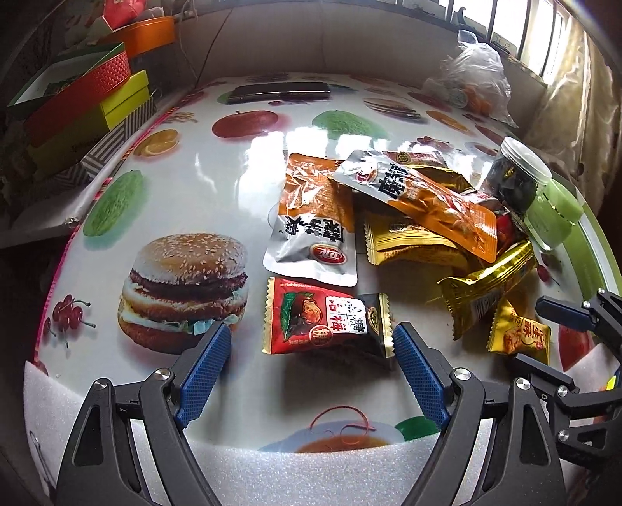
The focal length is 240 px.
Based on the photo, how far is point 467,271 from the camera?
13.1cm

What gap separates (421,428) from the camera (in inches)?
3.64

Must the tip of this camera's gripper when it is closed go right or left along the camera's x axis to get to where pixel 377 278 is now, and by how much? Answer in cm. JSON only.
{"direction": "right", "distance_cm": 4.2}

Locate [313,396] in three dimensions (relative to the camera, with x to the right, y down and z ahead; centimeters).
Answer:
(0.2, 6.6, 10.4)

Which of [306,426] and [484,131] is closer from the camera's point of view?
[306,426]

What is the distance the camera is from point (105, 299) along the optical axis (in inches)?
4.85

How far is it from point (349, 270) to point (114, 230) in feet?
0.64

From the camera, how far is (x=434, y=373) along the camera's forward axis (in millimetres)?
71

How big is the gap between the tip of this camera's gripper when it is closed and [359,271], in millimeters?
44

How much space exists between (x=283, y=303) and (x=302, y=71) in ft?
1.82

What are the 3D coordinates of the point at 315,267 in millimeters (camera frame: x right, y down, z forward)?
(3, 3, 135)

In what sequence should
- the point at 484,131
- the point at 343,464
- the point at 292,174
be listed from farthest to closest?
the point at 484,131 → the point at 292,174 → the point at 343,464

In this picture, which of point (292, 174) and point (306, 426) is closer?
point (306, 426)

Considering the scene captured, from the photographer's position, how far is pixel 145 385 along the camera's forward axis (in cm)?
6.1

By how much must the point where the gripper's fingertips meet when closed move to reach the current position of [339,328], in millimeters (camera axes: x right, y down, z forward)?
(14, -4, -25)

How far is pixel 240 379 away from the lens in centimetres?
10.7

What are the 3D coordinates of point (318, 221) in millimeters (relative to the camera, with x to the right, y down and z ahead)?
(6, -26, 151)

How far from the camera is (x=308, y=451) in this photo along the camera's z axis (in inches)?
3.47

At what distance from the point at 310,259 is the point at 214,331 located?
0.218 ft

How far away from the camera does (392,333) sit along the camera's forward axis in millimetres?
115

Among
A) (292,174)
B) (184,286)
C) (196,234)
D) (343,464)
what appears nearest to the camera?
(343,464)

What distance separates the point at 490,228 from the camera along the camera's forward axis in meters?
0.14

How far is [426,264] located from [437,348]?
57 mm

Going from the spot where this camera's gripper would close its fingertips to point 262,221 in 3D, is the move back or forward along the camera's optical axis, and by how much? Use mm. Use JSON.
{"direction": "forward", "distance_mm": 31}

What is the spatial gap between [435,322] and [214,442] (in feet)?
0.46

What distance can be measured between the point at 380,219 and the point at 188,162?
0.19 metres

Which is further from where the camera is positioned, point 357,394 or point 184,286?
point 184,286
